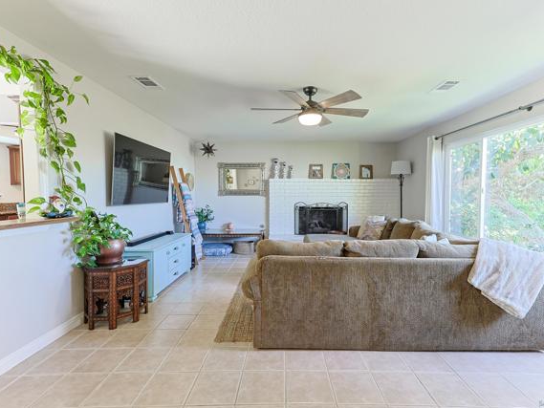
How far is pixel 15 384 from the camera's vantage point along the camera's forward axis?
182cm

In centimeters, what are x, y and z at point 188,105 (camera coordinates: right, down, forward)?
(-104, -124, 356)

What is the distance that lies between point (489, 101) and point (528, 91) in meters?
0.50

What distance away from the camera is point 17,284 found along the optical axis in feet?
6.71

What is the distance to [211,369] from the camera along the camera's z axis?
6.35 ft

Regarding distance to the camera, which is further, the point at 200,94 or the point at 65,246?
the point at 200,94

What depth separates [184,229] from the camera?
4841mm

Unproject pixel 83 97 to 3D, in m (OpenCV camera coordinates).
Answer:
(-1.75, -0.99, 2.69)

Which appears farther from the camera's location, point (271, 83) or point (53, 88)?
point (271, 83)

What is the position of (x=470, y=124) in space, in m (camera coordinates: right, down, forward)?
(2.61, -1.04, 3.54)

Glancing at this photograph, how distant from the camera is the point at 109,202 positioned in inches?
120

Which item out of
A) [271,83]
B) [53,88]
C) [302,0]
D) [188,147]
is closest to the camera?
[302,0]

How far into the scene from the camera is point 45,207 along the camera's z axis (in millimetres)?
2328

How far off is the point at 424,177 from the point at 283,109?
117 inches

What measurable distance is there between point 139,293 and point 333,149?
4690 millimetres

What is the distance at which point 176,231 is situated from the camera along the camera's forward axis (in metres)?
5.05

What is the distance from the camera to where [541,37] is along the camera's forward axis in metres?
1.89

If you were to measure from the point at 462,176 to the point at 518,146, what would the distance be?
3.13 ft

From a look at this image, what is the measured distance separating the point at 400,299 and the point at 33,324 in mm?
2767

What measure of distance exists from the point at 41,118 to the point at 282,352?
8.43 feet

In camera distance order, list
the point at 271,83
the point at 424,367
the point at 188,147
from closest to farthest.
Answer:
the point at 424,367
the point at 271,83
the point at 188,147

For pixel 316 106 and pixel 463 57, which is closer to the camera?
pixel 463 57

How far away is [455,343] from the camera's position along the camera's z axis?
2060 millimetres
